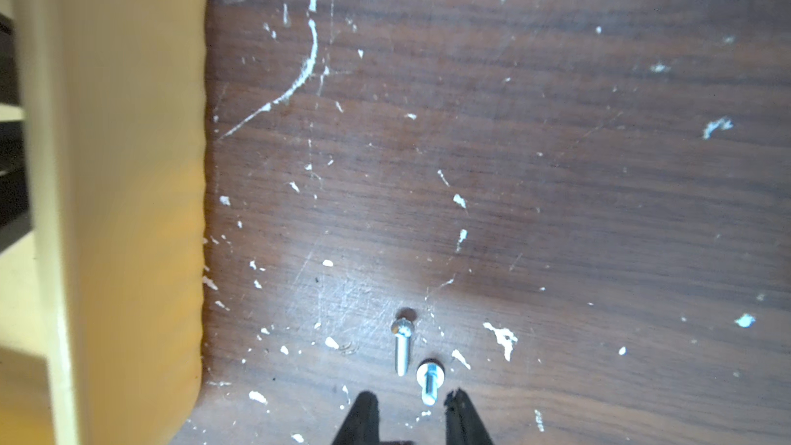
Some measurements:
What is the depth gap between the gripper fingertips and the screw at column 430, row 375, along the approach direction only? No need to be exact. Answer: around 0.04 meters
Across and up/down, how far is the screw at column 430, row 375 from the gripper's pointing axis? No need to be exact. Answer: right 0.01 meters / down 0.03 meters
